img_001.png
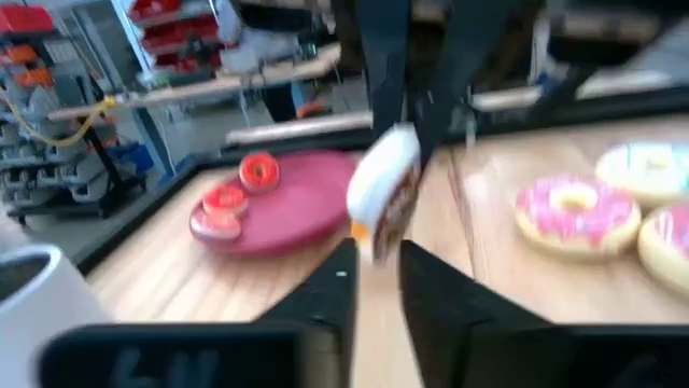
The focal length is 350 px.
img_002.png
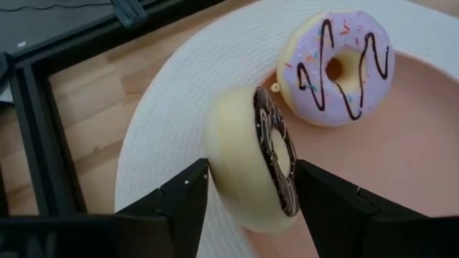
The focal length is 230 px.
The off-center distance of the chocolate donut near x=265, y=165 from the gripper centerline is 4 mm to the right.
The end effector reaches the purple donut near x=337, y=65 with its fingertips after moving 65 mm to the right, 43 mm up and 74 mm forward.
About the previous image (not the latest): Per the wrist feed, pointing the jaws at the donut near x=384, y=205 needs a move up.
